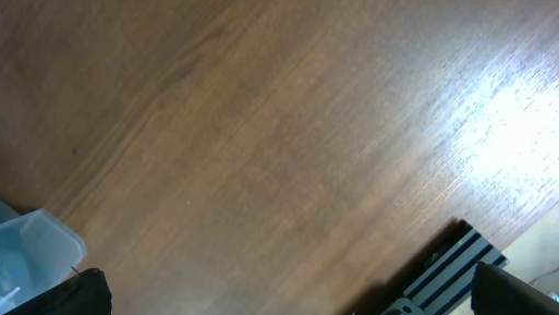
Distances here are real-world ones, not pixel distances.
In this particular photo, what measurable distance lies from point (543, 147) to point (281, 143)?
27.2 centimetres

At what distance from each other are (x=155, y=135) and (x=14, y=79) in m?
0.152

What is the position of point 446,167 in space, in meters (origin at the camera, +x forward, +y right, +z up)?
(0.372, 0.175, -0.010)

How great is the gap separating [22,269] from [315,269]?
0.289 metres

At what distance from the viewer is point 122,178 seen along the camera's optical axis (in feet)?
1.238

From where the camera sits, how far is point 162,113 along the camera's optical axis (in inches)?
14.22

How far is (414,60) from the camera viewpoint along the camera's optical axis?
1.140 feet

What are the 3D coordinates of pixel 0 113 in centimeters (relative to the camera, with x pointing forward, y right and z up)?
(36.3, -29.1, 4.5)

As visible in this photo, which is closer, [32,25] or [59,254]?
[32,25]

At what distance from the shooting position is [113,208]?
1.264 ft

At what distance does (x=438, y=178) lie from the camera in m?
0.374

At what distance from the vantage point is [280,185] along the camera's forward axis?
378 millimetres

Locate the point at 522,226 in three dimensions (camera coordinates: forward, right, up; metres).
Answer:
(0.386, 0.266, -0.075)

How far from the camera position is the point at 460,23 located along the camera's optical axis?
33.9cm

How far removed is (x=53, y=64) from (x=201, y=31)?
154mm

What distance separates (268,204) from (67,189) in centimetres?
22.0

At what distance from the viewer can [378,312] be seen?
0.406m

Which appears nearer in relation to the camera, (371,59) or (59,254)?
(371,59)

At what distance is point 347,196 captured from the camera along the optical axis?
380 millimetres

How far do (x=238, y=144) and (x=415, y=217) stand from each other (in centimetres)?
20.7
